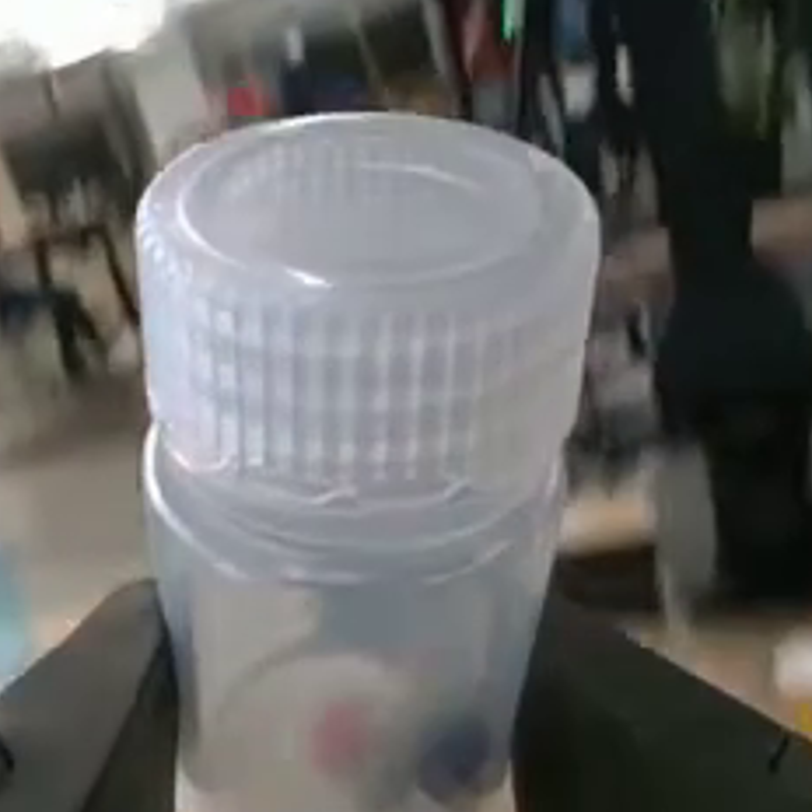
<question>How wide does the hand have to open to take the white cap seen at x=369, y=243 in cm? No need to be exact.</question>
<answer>3</answer>
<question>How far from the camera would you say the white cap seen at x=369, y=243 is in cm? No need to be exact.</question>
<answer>8</answer>
